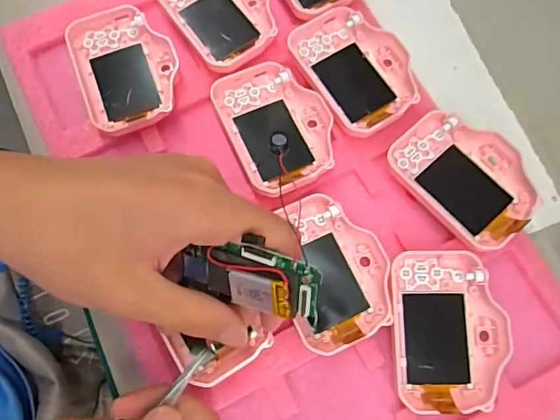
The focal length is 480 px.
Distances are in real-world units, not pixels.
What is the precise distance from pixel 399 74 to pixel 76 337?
0.356m

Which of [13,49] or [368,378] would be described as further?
[13,49]

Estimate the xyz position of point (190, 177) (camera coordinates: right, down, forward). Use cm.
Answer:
(-3.9, -1.4, 20.7)

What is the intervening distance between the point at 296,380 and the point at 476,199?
14.8 cm

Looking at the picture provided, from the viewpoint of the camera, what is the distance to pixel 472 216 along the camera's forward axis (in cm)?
28.1

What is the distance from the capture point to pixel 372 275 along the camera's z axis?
27.2cm

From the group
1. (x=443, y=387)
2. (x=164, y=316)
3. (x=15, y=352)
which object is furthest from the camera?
(x=15, y=352)

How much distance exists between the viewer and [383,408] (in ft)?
0.857

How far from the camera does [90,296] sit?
0.201 m

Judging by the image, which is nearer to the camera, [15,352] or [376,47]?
[376,47]

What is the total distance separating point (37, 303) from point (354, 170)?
308mm

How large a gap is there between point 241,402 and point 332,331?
0.064 metres

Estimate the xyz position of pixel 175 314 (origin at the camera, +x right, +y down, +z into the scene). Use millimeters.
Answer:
(-47, 47, 218)

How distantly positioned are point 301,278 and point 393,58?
172 mm

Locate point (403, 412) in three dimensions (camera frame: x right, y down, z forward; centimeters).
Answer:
(6.7, 10.9, 26.0)

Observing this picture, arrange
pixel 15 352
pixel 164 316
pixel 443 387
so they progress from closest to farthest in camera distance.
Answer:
pixel 164 316
pixel 443 387
pixel 15 352

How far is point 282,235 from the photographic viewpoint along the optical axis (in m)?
0.215

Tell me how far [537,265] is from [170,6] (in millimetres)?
282

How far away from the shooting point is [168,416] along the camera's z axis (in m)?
0.216

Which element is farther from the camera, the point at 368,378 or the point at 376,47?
the point at 376,47

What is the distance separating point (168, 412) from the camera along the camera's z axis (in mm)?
217

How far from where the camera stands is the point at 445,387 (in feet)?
0.850

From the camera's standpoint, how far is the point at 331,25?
12.40 inches
